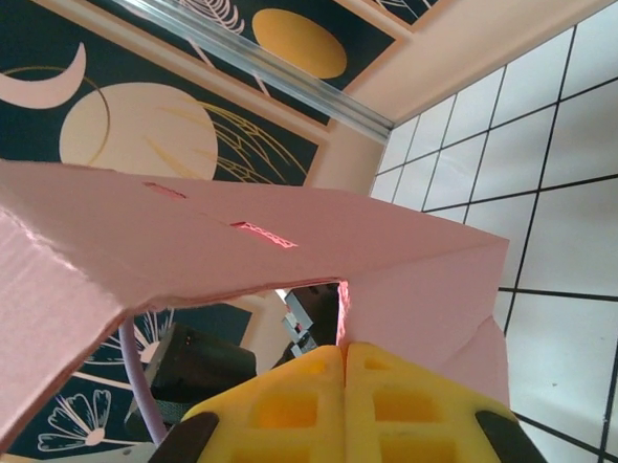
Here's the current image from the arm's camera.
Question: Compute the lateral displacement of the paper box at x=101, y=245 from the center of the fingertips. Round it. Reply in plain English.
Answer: Close to 0.04 m left.

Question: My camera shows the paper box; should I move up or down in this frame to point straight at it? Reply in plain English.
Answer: Needs to go up.

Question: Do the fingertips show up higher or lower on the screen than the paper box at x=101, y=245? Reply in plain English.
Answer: In the picture, the fingertips appear lower than the paper box at x=101, y=245.

